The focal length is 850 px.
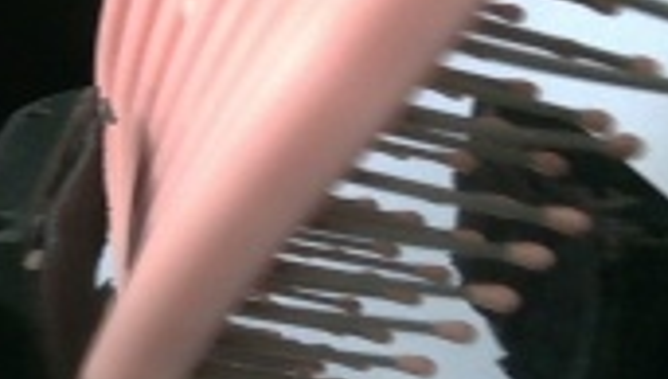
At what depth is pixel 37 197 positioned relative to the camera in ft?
0.246

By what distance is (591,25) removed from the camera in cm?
38.5

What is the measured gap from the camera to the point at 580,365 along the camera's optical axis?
0.263 feet

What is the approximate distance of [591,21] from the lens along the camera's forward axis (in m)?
0.386

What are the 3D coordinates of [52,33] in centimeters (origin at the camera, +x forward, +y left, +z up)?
(115.1, 39.9, 22.1)

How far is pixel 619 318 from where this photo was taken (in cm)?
7.7

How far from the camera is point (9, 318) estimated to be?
0.226ft

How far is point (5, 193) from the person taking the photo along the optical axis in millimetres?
76

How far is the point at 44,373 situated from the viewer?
0.071 metres

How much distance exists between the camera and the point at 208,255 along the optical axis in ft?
0.228

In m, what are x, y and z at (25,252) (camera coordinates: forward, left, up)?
(0.068, 0.026, -0.005)
